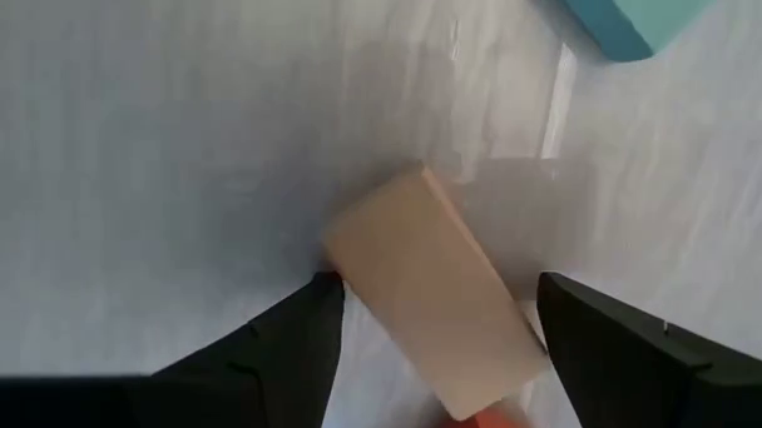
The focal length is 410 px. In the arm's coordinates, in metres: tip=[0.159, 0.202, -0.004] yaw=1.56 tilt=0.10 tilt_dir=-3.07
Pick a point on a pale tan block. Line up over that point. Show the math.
Pale tan block: at (431, 300)
Where the gripper would land: (442, 294)
Error right in the image ≈ -0.003 m
Error up in the image ≈ 0.002 m
Image right, in the arm's axes = (cos(yaw), sin(yaw)) = (cos(1.56), sin(1.56)) = (0.011, 1.000)
Image up, in the arm's axes = (-sin(yaw), cos(yaw)) = (-1.000, 0.011)
Move = error right · image right + error up · image up = -0.003 · (0.011, 1.000) + 0.002 · (-1.000, 0.011) = (-0.002, -0.003) m
Target = tip + move = (0.159, 0.202) + (-0.002, -0.003) = (0.157, 0.199) m
Distance to move = √((-0.002)² + (-0.003)²) = 0.004 m
Lined up to begin with (within 0.02 m)? 0.004 < 0.02, so yes
